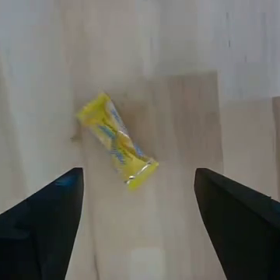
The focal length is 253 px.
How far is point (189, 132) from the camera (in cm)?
15.6
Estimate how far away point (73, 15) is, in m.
0.151
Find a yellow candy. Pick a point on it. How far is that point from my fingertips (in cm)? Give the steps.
Where the fingertips would meet: pixel (146, 184), depth ≈ 10.9 cm
Yellow candy: pixel (117, 143), depth ≈ 15.2 cm
Forward = object depth − fingertip depth = 15.2 − 10.9 = 4.3 cm
Right of the fingertips ≈ -1.4 cm
Down from the fingertips ≈ -1.7 cm
Total distance = √(forward² + right² + down²) = √(4.3² + (-1.4)² + (-1.7)²) = 4.8 cm
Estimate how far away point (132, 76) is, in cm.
15.4
